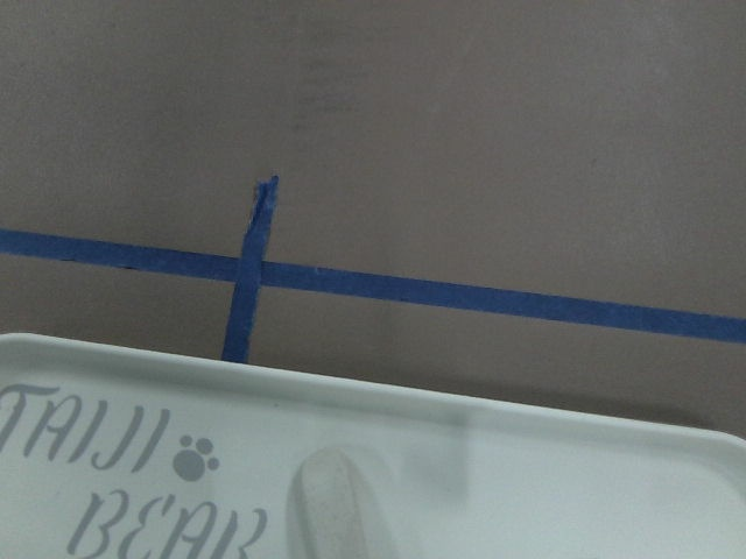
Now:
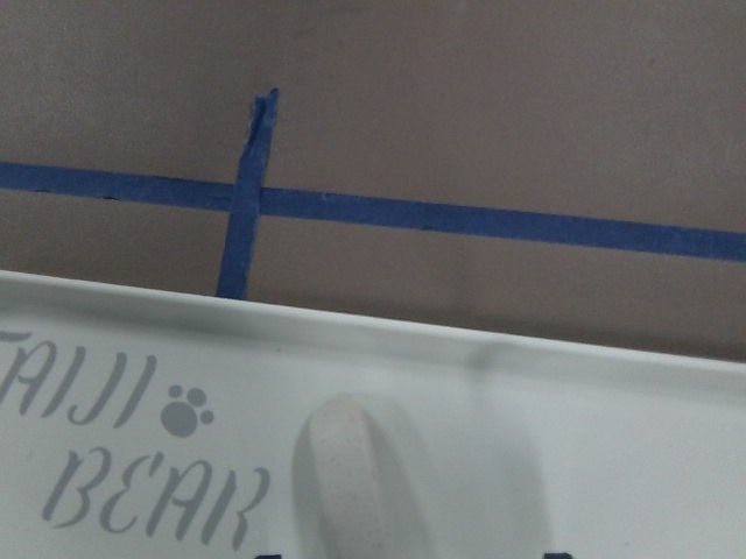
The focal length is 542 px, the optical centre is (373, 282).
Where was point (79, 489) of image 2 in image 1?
[100, 527]
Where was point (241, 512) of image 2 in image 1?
[242, 548]
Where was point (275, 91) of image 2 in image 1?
[276, 177]
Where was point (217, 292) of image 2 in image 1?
[223, 354]
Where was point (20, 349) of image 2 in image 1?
[49, 402]
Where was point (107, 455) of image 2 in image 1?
[126, 497]
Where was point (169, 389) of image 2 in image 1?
[181, 439]
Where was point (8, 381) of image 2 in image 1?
[38, 430]
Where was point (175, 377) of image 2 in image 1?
[186, 429]
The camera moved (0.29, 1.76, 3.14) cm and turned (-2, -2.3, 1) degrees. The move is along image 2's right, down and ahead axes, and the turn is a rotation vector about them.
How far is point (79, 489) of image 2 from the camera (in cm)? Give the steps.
Same point in image 1: (100, 527)
Lens distortion: small
With the camera's turn undone = (100, 527) rotated by (2, 2.3, -1) degrees = (135, 505)
Disparity in x = 135 − 79 = 56 px
Pixels from centre = 135 − 373 = -238 px
Depth = (focal length × move right − pixels from centre × move ahead) / disparity = (542 × 0.29 − (-238) × 3.14) / 56 = (157.18 − (-747.32)) / 56 = 904.5 / 56 = 16.2 cm
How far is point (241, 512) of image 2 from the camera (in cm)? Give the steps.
Same point in image 1: (242, 548)
Lens distortion: small
With the camera's turn undone = (242, 548) rotated by (2, 2.3, -1) degrees = (271, 525)
Disparity in x = 271 − 241 = 30 px
Pixels from centre = 271 − 373 = -102 px
Depth = (focal length × move right − pixels from centre × move ahead) / disparity = (542 × 0.29 − (-102) × 3.14) / 30 = (157.18 − (-320.28)) / 30 = 477.46 / 30 = 15.9 cm
